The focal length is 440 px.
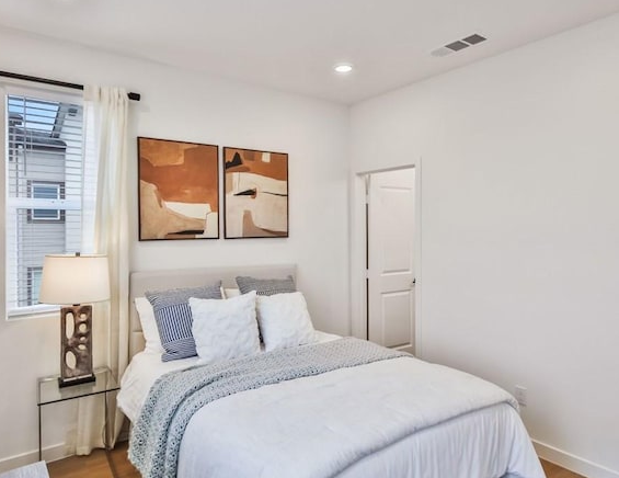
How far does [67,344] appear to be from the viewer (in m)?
2.70

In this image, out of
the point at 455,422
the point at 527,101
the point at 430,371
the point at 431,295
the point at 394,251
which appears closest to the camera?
the point at 455,422

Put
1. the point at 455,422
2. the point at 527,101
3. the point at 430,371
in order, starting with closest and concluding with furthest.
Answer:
the point at 455,422, the point at 430,371, the point at 527,101

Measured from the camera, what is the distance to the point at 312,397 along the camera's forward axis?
6.65 ft

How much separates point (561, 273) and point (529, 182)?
0.61 m

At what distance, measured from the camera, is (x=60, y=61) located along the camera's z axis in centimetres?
286

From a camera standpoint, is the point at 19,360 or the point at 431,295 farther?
the point at 431,295

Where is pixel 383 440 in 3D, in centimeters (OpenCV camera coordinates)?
(28, 77, 170)

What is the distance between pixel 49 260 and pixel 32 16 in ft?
4.57

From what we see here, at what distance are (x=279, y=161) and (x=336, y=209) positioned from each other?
763 mm

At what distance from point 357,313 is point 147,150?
2399 mm

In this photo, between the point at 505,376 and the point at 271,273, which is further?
the point at 271,273

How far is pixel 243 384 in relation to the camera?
2161 millimetres

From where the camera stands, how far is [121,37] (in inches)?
110

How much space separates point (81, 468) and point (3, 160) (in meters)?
1.93

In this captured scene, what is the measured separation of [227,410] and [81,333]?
4.37 feet

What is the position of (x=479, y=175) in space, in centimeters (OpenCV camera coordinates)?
(123, -46, 322)

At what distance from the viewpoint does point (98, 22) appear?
2592mm

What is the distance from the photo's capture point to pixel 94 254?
282cm

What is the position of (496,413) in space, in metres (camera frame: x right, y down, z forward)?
(0.89, 0.83, 2.10)

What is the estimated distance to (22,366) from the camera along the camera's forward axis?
2.73m

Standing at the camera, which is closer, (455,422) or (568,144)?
(455,422)

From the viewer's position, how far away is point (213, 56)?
3.10m
